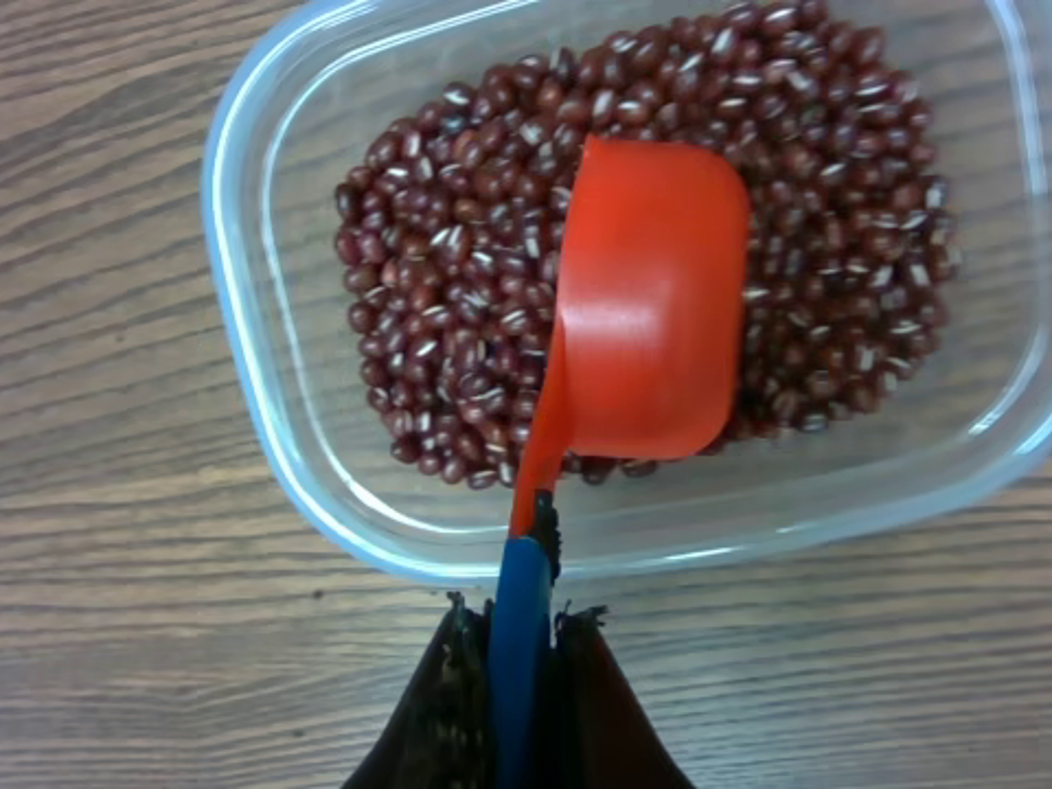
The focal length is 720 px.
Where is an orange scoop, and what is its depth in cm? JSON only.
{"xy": [647, 325], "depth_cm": 11.8}
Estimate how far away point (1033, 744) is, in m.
0.205
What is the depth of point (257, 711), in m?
0.237
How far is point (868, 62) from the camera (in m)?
0.150
